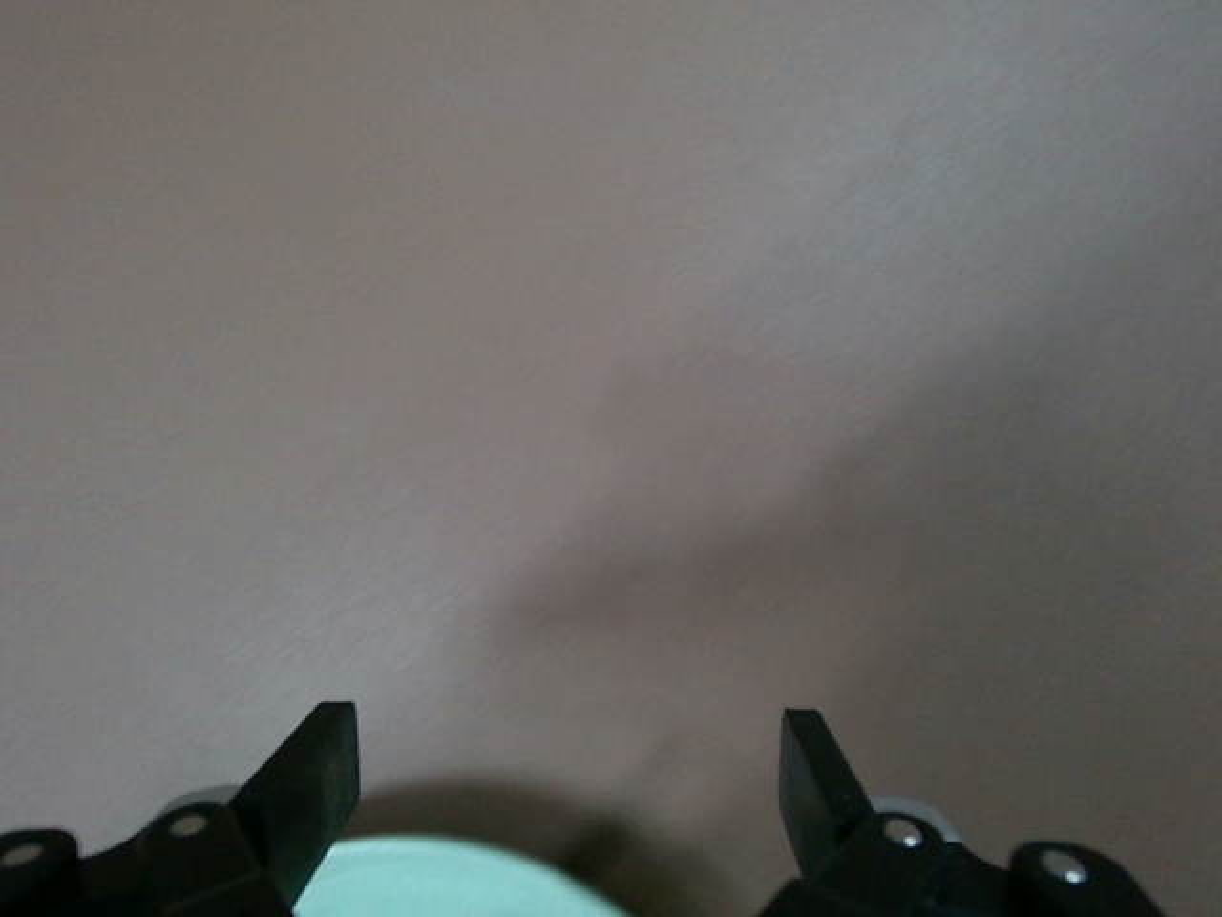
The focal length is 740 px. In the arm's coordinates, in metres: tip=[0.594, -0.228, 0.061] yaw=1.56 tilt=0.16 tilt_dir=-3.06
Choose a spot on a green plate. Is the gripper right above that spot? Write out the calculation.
Green plate: pixel (371, 877)
Going straight down, the gripper lands at: (588, 682)
Error right in the picture ≈ -0.064 m
Error up in the picture ≈ -0.055 m
Picture right, in the arm's axes = (cos(yaw), sin(yaw)) = (cos(1.56), sin(1.56)) = (0.011, 1.000)
Picture up, in the arm's axes = (-sin(yaw), cos(yaw)) = (-1.000, 0.011)
Move = error right * picture right + error up * picture up = -0.064 * (0.011, 1.000) + (-0.055) * (-1.000, 0.011) = (0.054, -0.065) m
New position = tip + move = (0.594, -0.228) + (0.054, -0.065) = (0.648, -0.293) m
Length of the move = sqrt(0.054^2 + (-0.065)^2) = 0.085 m
Lined up (within 0.02 m)? 0.085 >= 0.02, so no
